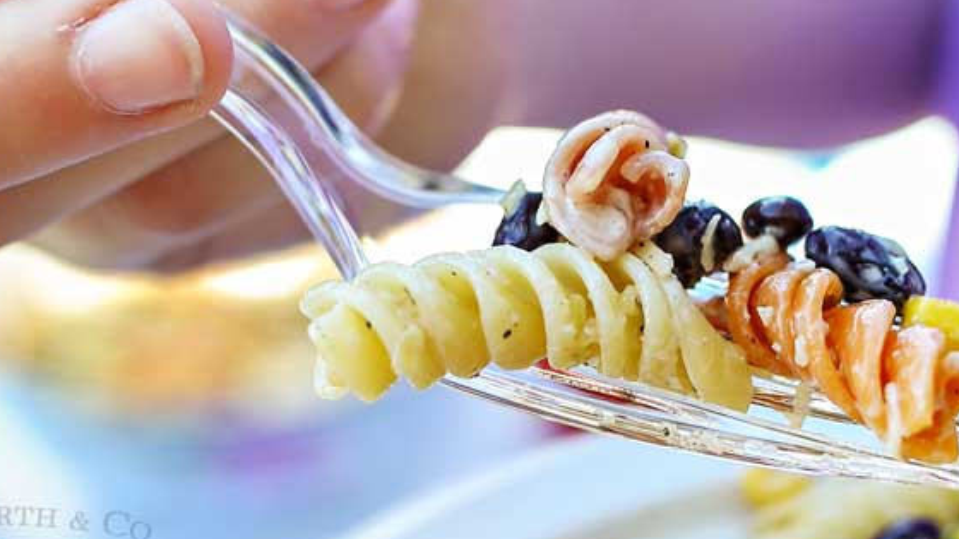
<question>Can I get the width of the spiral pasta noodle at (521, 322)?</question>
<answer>1.0 cm</answer>
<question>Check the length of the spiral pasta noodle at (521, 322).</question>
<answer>3.8 cm</answer>
